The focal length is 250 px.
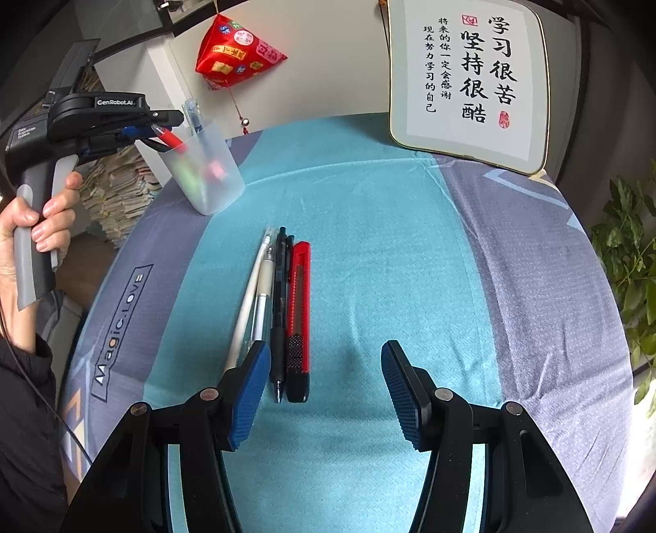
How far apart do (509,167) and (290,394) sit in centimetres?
30.5

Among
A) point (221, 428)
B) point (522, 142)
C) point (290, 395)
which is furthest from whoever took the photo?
point (522, 142)

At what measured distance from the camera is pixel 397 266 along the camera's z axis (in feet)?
0.572

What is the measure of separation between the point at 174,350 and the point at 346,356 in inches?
5.36

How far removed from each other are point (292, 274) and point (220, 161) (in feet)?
0.518

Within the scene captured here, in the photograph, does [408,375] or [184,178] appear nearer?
[408,375]

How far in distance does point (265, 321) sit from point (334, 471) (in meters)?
0.106

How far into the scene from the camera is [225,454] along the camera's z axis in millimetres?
121

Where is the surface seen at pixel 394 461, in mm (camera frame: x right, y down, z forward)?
(36, 95, 105)

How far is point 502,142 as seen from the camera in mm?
197

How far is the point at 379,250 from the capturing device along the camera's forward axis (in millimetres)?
185

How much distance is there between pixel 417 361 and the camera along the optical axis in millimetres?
135

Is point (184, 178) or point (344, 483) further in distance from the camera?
point (184, 178)

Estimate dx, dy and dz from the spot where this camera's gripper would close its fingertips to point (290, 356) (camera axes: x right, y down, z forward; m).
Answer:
(-0.022, 0.009, 0.014)

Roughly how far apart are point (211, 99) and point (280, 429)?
74.1 cm

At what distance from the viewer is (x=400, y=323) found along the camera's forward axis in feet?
0.494

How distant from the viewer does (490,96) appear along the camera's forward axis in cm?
17.5

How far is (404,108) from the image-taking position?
0.233 m

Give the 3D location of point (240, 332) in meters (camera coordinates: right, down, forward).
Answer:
(-0.059, 0.036, 0.165)

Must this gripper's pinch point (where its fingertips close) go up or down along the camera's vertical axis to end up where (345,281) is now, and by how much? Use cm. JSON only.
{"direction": "up", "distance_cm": 3.6}

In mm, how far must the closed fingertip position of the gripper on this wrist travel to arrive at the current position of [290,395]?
36

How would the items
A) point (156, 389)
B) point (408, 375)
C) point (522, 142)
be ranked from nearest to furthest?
point (408, 375) → point (156, 389) → point (522, 142)

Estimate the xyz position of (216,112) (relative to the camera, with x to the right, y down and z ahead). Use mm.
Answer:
(-302, -464, 537)

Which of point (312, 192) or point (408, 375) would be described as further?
point (312, 192)

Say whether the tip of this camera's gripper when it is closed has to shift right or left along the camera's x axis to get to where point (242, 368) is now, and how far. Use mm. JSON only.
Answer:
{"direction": "left", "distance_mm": 34}

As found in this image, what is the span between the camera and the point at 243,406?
0.076m

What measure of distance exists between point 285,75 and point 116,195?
1039 millimetres
